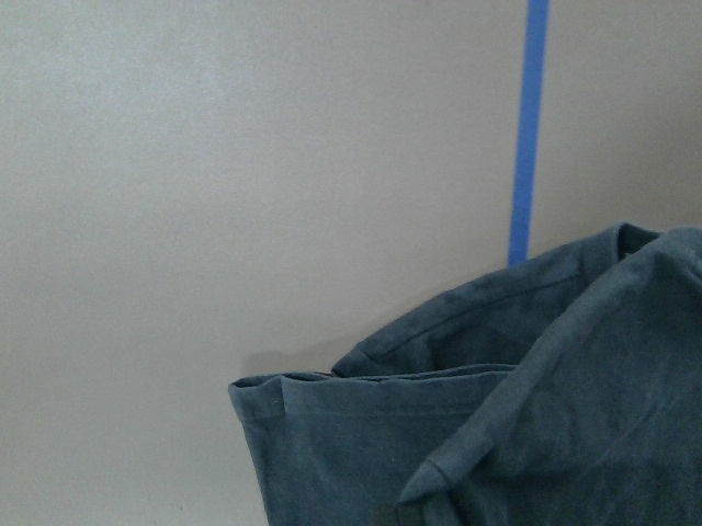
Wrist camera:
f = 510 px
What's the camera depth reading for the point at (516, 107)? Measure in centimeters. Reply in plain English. I'd say 25.1 centimeters.
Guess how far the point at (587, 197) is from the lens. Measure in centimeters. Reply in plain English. Its depth is about 25.4 centimeters.
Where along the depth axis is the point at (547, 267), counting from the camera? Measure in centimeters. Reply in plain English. Roughly 25.5 centimeters.
